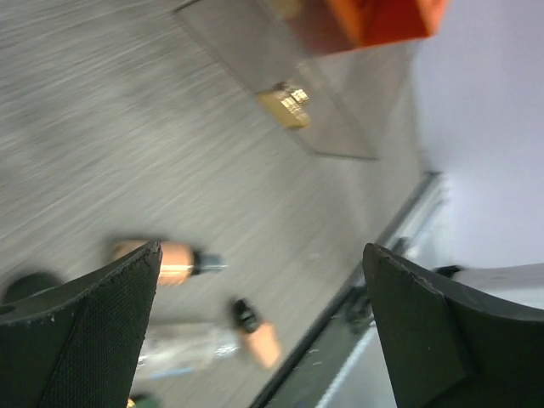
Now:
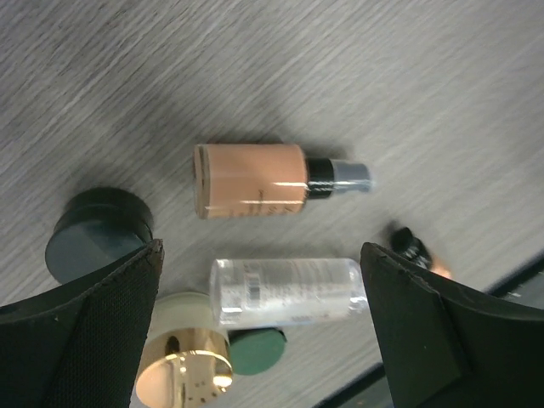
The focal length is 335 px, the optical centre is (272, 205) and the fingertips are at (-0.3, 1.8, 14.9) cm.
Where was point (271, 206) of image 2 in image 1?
[167, 280]
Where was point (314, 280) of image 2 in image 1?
[189, 336]
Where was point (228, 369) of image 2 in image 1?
out of view
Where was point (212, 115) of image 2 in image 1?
[130, 223]
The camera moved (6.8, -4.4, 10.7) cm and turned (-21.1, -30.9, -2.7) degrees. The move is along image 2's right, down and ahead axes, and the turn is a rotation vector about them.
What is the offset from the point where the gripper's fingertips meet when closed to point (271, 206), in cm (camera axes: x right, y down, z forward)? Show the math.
In image 1: (167, 280)
Lens distortion: small
With the camera's turn undone = (167, 280) rotated by (21.1, 30.9, 2.7) degrees = (354, 151)
Disparity in x = 354 - 271 = 83 px
Pixels from centre = 354 - 272 = 82 px
Depth = (focal length * move right - pixels from centre * move ahead) / disparity = (335 * 6.8 - 82 * 10.7) / 83 = (2278 - 877.4) / 83 = 1400.6 / 83 = 16.9 cm
Right of the camera = (x - centre x) * depth / focal length = (271 - 272) * 16.9 / 335 = -0.1 cm
Down from the camera = (y - centre y) * depth / focal length = (206 - 205) * 16.9 / 335 = 0.1 cm
Offset = (right, down, depth) - fingertips = (-0.1, 0.1, 16.9) - (-0.3, 1.8, 14.9) = (0.2, -1.7, 2.0) cm
Would closing now pinch that exact spot? no
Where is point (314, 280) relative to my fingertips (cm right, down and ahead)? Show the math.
In image 1: (189, 336)
Lens distortion: small
With the camera's turn undone = (189, 336) rotated by (21.1, 30.9, 2.7) degrees = (373, 205)
Disparity in y = 205 - 280 = -75 px
Pixels from centre = 205 - 205 = 0 px
Depth = (focal length * move down - pixels from centre * move ahead) / disparity = (335 * (-4.4) - 0 * 10.7) / (-75) = (-1474 - 0) / (-75) = -1474 / (-75) = 19.7 cm
Right of the camera = (x - centre x) * depth / focal length = (314 - 272) * 19.7 / 335 = 2.5 cm
Down from the camera = (y - centre y) * depth / focal length = (280 - 205) * 19.7 / 335 = 4.4 cm
Offset = (right, down, depth) - fingertips = (2.5, 4.4, 19.7) - (-0.3, 1.8, 14.9) = (2.8, 2.6, 4.8) cm
Would closing now pinch that exact spot? no
